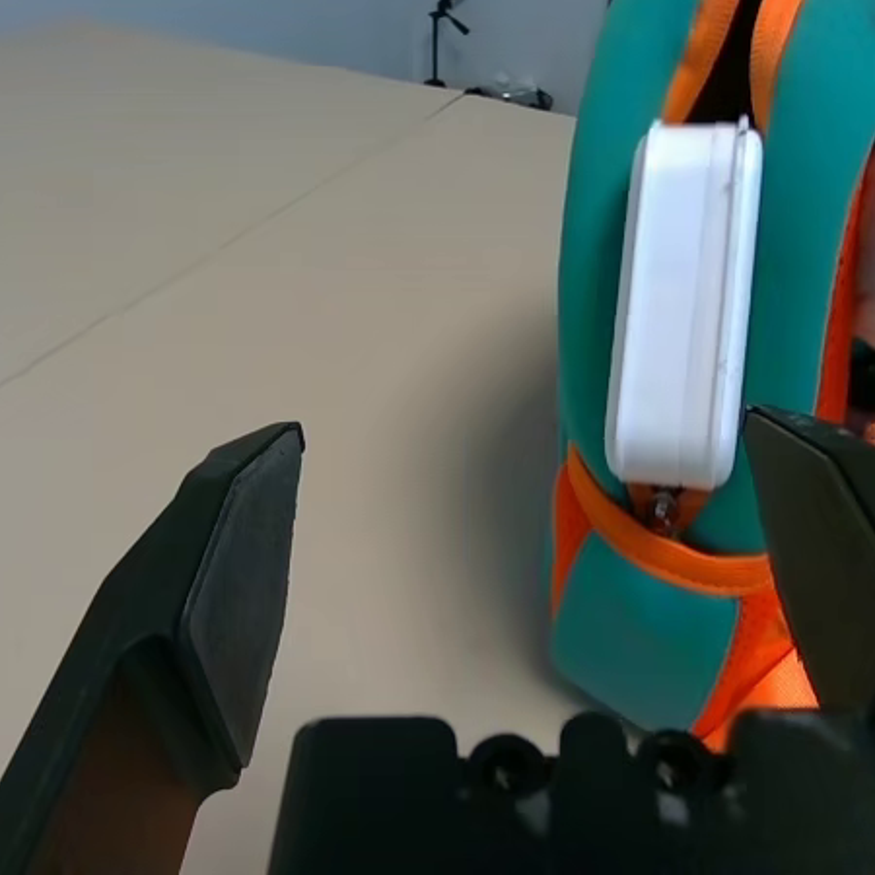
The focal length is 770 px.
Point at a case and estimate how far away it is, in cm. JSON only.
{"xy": [683, 302], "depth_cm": 17.9}
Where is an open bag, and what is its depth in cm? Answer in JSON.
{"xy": [623, 100], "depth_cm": 20.6}
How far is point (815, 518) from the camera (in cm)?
9.8
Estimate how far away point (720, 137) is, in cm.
18.0
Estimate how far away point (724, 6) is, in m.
0.193
